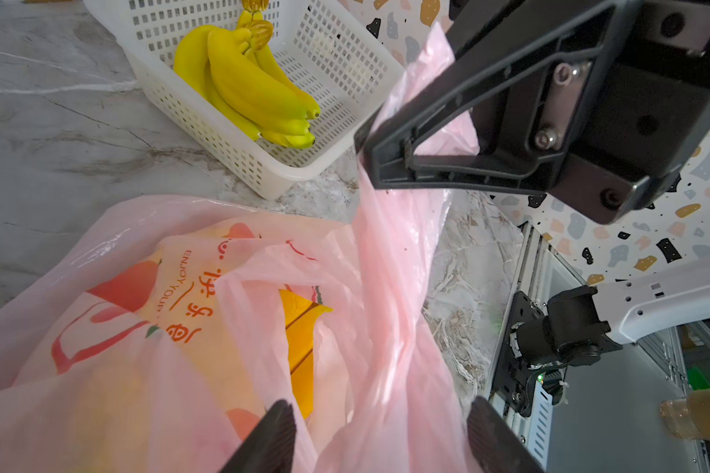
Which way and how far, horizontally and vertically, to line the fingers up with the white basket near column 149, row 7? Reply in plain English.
Adjust 25.0 centimetres left and 14.6 centimetres up.

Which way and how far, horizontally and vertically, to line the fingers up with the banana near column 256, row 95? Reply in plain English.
Adjust 14.0 centimetres left and 6.5 centimetres up.

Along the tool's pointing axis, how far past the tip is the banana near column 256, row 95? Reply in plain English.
The banana near column 256, row 95 is 31.5 centimetres ahead.

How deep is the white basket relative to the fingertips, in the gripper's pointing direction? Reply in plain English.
I'd say 34.0 centimetres.

